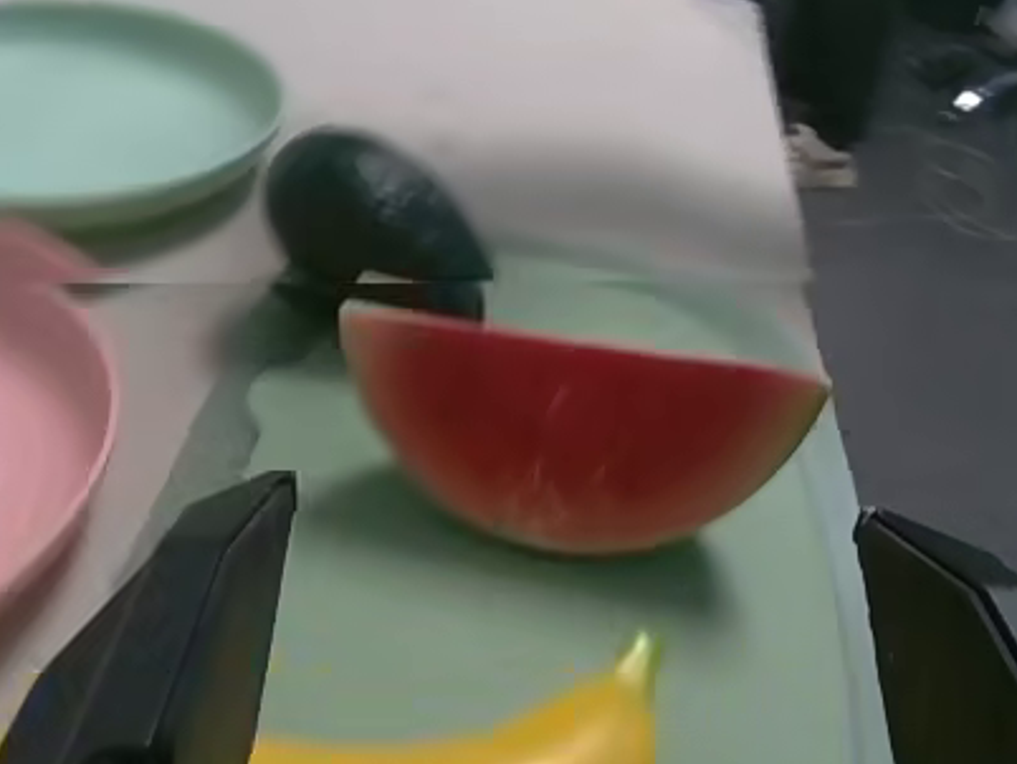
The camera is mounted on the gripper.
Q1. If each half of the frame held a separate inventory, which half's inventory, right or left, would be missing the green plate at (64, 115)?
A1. right

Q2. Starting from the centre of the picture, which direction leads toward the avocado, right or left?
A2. left

